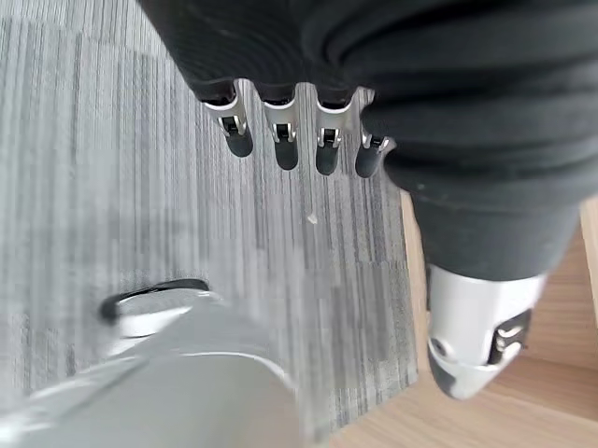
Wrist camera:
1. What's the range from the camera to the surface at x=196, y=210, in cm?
64.0
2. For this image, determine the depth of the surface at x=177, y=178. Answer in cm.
63.5
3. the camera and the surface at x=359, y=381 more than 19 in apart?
yes
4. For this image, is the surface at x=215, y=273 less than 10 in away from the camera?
no
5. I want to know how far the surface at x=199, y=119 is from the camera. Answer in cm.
68.7
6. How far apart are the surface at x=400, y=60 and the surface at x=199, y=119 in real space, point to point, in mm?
733
